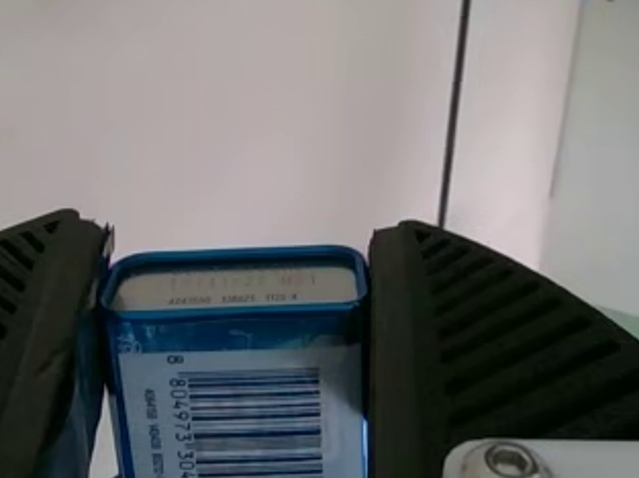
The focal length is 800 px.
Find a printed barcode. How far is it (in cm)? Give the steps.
Location: (256, 419)
Endpoints: (195, 443), (321, 439)
Apparent span = √((321 − 195)² + (443 − 439)²) = 126 px
Real span ≈ 1.8 cm
Depth = focal length × real span / apparent span = 800 × 1.8 / 126 = 11.4 cm
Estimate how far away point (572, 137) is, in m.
0.815
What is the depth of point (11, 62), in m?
0.267
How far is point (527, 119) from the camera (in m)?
0.723
